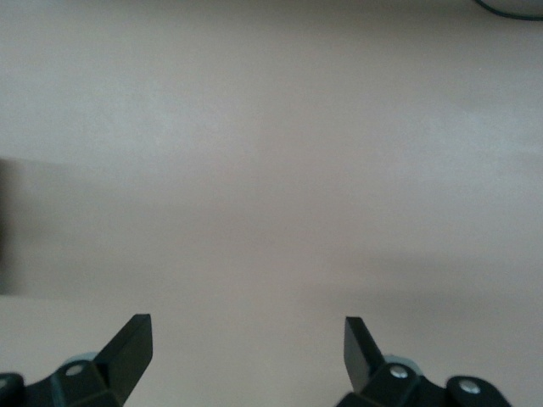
Question: How far into the scene is pixel (171, 325), counting from the camera in centimetres? Use a full sentence.
Answer: The depth of pixel (171, 325) is 60.6 cm.

Question: What's the depth of pixel (529, 270) in this frame in centimetres? Use a full sentence.
Answer: The camera depth at pixel (529, 270) is 58.0 cm.

Question: Distance of pixel (44, 13) from the lens in centimetres? Use a full sentence.
Answer: The camera sees pixel (44, 13) at a depth of 56.4 cm.

Question: Camera distance of pixel (329, 109) in centimetres? Use a full sentence.
Answer: The camera sees pixel (329, 109) at a depth of 56.6 cm.

Question: Is pixel (126, 205) less than 40 cm out from the lens? Reply YES or NO.
Answer: NO

Question: Can you tell how far pixel (340, 54) is from the camera in centimetres? Use a full sentence.
Answer: In this image, the depth of pixel (340, 54) is roughly 55.7 cm.

